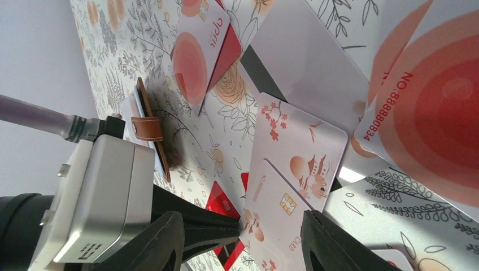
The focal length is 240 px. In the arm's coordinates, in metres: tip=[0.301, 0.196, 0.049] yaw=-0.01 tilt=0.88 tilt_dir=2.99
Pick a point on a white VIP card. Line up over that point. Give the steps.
White VIP card: pixel (298, 141)
Going straight down, the gripper lands at: (311, 188)
Error right in the picture: about -0.009 m
Error up in the picture: about 0.023 m
Picture right, in the arm's axes = (cos(yaw), sin(yaw)) = (cos(-0.01), sin(-0.01)) = (1.000, -0.010)
Picture up, in the arm's axes = (-sin(yaw), cos(yaw)) = (0.010, 1.000)
Move = error right * picture right + error up * picture up = -0.009 * (1.000, -0.010) + 0.023 * (0.010, 1.000) = (-0.009, 0.023) m
Target = tip + move = (0.301, 0.196) + (-0.009, 0.023) = (0.292, 0.219) m
Length of the move = sqrt((-0.009)^2 + 0.023^2) = 0.025 m
Lined up already (within 0.02 m)? 0.025 >= 0.02, so no
